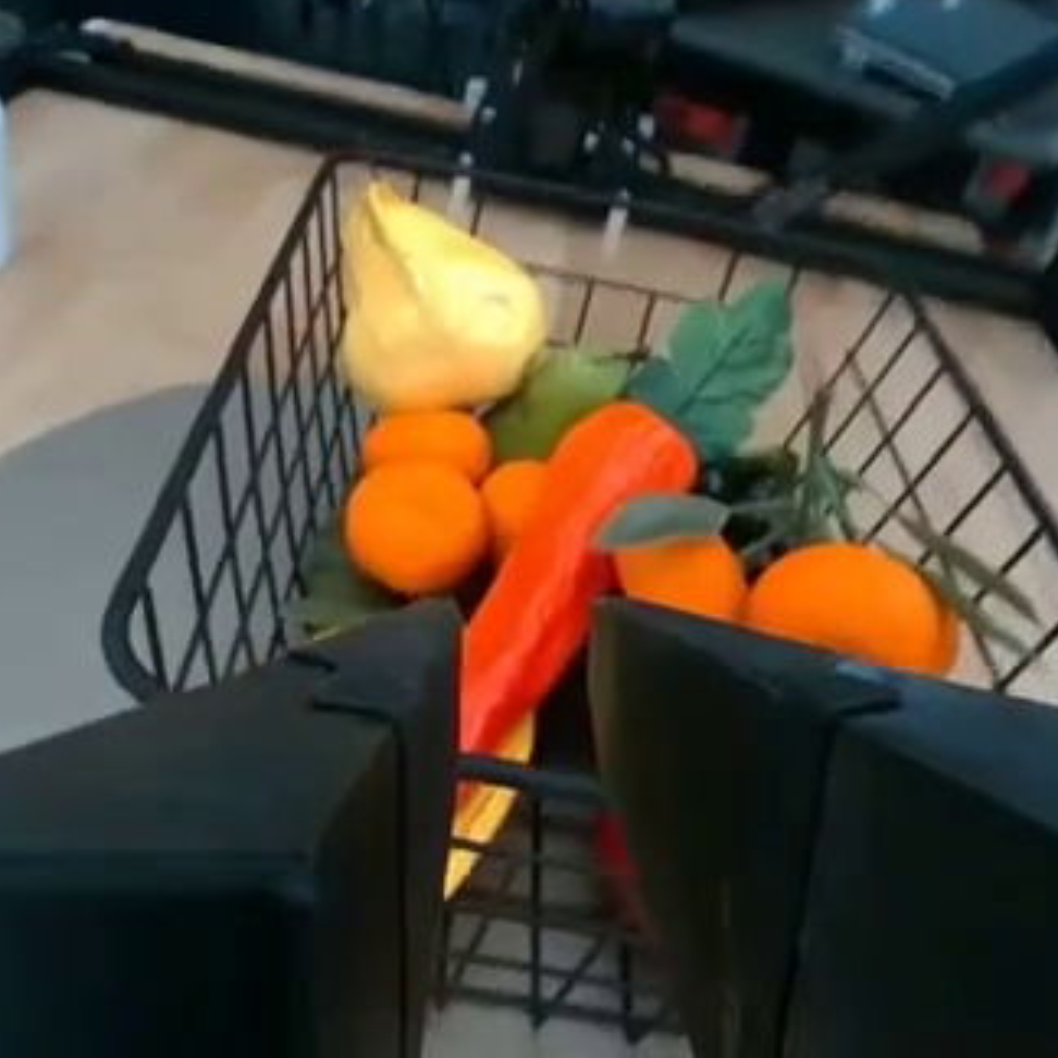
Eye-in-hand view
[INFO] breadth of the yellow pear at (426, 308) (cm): 7.0
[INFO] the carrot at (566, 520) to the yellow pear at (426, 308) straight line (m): 0.102
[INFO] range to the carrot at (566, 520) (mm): 295
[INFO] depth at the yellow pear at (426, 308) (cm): 35.9
